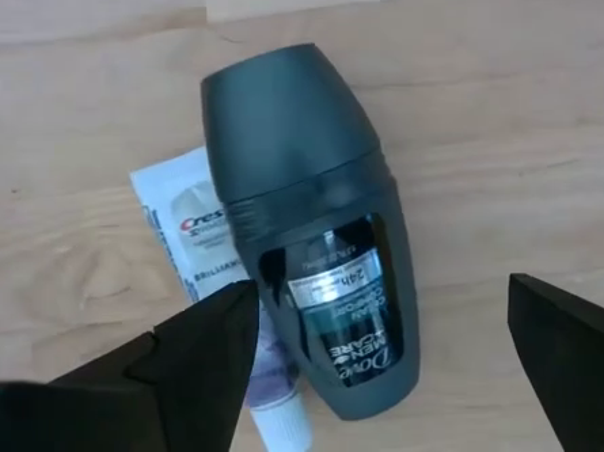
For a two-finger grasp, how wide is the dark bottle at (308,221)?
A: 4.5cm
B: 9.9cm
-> A
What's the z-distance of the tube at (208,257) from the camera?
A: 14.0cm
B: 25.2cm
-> A
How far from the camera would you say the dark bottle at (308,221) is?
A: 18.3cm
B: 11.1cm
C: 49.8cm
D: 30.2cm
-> B
